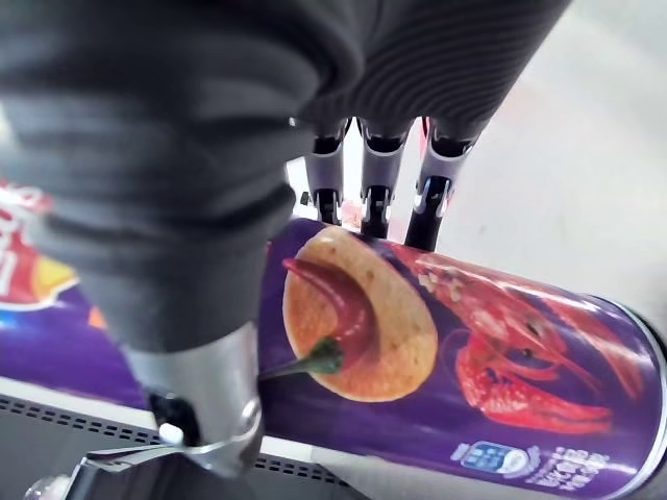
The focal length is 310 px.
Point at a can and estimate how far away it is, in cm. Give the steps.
Location: (532, 390)
Opposite edges: (439, 471), (485, 268)
Apparent size = √((485 − 439)² + (471 − 268)²) = 208 px
Physical size ≈ 6.6 cm
Depth = focal length × physical size ÷ apparent size = 310 × 6.6 ÷ 208 = 9.8 cm
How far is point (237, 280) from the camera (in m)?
0.058
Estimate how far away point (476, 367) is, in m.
0.095
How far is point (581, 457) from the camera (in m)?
0.095
